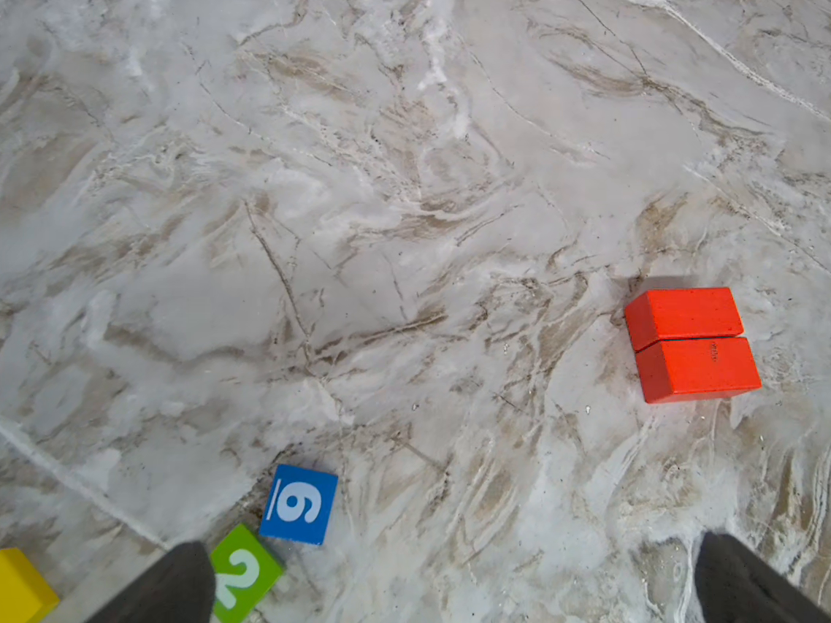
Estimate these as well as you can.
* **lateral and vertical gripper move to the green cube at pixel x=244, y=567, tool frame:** 94mm left and 116mm down
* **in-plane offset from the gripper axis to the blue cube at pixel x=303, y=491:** 72mm left and 100mm down
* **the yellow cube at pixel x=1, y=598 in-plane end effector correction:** 186mm left and 108mm down
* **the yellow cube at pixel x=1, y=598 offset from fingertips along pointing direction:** 70mm
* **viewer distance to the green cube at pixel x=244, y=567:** 223mm
